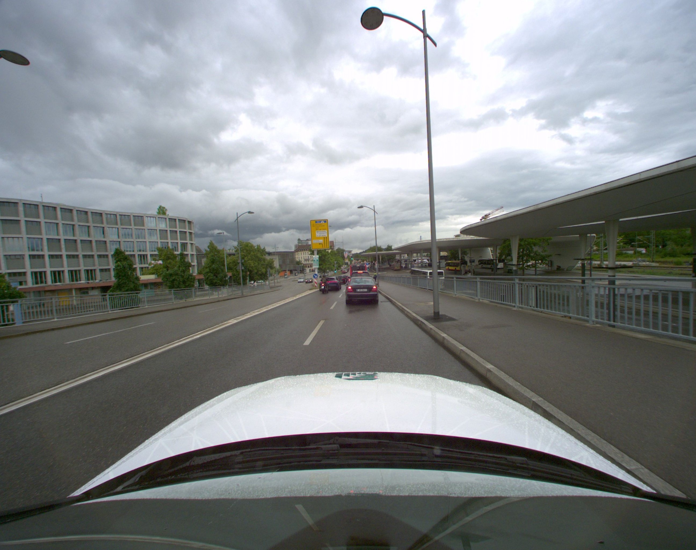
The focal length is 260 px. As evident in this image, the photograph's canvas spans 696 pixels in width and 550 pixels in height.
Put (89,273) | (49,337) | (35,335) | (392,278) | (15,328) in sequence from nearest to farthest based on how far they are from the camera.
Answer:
1. (49,337)
2. (35,335)
3. (15,328)
4. (392,278)
5. (89,273)

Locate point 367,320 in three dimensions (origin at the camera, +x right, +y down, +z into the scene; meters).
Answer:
(0.48, 1.50, 8.50)

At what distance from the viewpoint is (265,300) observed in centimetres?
1897

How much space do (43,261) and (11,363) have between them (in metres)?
81.4

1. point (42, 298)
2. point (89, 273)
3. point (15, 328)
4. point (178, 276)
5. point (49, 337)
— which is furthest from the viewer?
point (89, 273)

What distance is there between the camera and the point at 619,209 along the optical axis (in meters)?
12.0

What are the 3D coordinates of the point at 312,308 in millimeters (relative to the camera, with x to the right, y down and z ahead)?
(-1850, 1569, 11962)

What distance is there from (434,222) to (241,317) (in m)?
7.59

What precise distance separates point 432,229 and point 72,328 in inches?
531

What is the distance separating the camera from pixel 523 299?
7633 mm

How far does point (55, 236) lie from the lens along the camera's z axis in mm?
59450

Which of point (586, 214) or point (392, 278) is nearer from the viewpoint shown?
point (586, 214)

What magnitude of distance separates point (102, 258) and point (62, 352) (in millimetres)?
84914

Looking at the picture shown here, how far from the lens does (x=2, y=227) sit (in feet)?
176

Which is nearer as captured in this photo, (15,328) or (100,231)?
(15,328)

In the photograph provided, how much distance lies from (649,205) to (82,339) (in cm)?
2085

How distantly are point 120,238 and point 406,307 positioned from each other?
89512 mm

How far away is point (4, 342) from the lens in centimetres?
756

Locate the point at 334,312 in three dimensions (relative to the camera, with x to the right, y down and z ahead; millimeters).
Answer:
(-733, 1537, 10422)

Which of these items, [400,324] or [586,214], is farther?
[586,214]

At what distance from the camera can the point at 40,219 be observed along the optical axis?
5754 cm

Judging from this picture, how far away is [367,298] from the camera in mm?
12743

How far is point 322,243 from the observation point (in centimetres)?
3311
